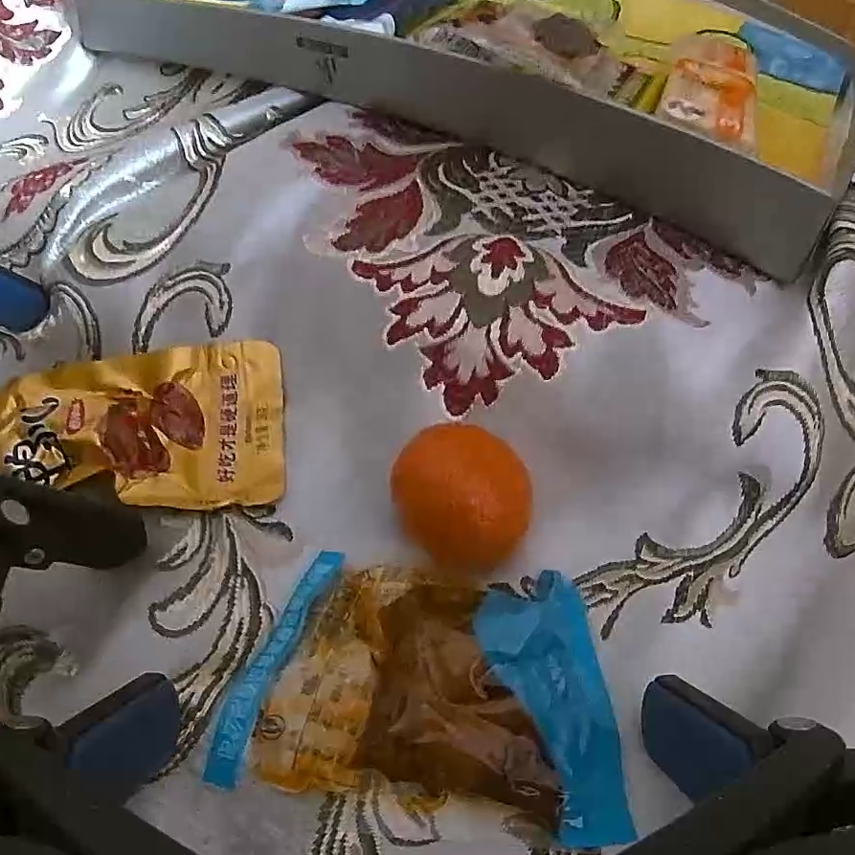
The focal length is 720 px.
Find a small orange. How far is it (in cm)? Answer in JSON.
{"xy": [462, 495], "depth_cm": 17.4}
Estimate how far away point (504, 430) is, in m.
0.196
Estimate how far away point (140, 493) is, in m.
0.185
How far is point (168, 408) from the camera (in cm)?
20.1
